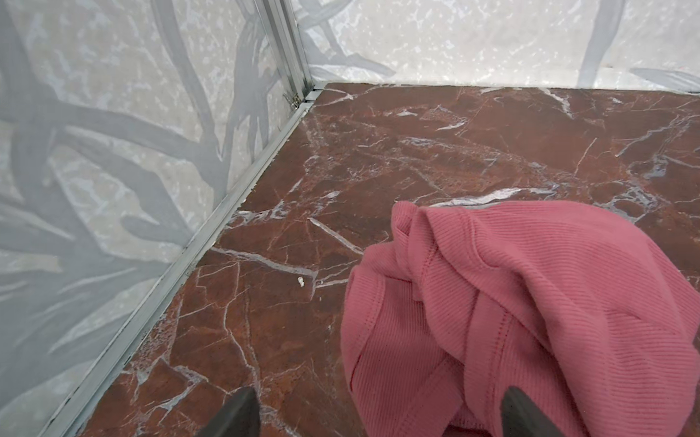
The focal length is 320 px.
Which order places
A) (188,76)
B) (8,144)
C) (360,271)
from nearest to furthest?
(360,271), (8,144), (188,76)

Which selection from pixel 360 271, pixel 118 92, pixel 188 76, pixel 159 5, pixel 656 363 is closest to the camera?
pixel 656 363

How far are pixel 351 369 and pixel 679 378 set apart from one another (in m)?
0.14

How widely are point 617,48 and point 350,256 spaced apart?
1.231ft

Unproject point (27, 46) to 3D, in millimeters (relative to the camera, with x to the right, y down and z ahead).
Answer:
(-219, -110, 249)

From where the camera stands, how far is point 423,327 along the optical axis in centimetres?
17.7

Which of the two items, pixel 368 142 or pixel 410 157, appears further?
pixel 368 142

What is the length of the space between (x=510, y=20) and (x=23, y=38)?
43.6 centimetres

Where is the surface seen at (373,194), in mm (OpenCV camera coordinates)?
(24, -21, 304)

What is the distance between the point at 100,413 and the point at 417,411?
20.7cm

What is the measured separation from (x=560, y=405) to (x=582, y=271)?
0.05m

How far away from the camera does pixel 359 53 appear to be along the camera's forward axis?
1.501ft

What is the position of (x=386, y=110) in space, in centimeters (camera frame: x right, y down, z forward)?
(4.6, -12.2, 39.1)

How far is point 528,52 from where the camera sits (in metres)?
0.38

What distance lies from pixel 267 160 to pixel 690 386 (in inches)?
15.20

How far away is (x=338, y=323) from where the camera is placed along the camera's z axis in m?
0.23

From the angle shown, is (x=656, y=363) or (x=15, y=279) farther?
(x=15, y=279)

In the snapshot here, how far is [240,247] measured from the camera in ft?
0.96

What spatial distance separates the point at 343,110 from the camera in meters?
0.41

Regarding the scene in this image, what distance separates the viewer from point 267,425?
0.647ft

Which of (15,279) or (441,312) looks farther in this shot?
(15,279)

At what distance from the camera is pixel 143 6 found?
313mm

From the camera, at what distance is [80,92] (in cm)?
27.9
